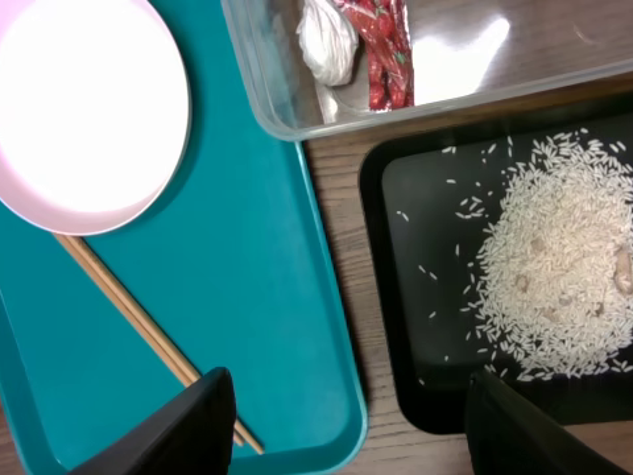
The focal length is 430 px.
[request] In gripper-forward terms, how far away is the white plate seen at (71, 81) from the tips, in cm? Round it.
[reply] 26 centimeters
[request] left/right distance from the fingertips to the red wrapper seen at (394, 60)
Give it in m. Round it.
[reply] right: 0.03 meters
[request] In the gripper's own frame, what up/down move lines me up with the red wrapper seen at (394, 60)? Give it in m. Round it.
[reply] up: 0.06 meters
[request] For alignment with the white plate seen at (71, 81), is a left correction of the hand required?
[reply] yes
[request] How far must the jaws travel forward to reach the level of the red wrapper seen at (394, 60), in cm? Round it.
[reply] 21 centimeters
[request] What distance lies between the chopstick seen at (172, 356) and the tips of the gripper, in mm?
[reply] 279 millimeters
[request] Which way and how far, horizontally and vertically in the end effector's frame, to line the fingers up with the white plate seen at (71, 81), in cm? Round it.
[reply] left: 21 centimeters / up: 4 centimeters
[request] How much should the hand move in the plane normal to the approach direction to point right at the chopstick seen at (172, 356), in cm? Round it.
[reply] left: 14 centimeters / down: 15 centimeters
